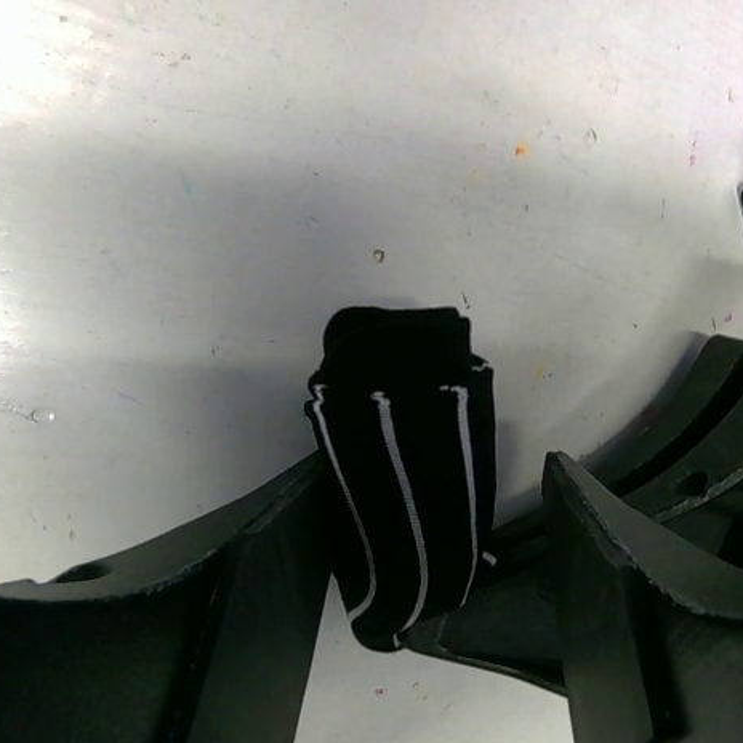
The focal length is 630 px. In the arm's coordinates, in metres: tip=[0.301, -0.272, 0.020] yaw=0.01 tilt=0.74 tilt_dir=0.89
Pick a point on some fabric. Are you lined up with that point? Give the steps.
Fabric: at (399, 409)
Spot straight below the gripper: (438, 462)
Offset right in the picture ≈ -0.015 m
Offset up in the picture ≈ 0.020 m
Picture right, in the arm's axes = (cos(yaw), sin(yaw)) = (cos(0.01), sin(0.01)) = (1.000, 0.010)
Picture up, in the arm's axes = (-sin(yaw), cos(yaw)) = (-0.010, 1.000)
Move = offset right × picture right + offset up × picture up = -0.015 × (1.000, 0.010) + 0.020 × (-0.010, 1.000) = (-0.015, 0.020) m
Target = tip + move = (0.301, -0.272) + (-0.015, 0.020) = (0.286, -0.252) m
Distance to move = √((-0.015)² + 0.020²) = 0.025 m
Lined up (within 0.02 m)? 0.025 ≥ 0.02, so no
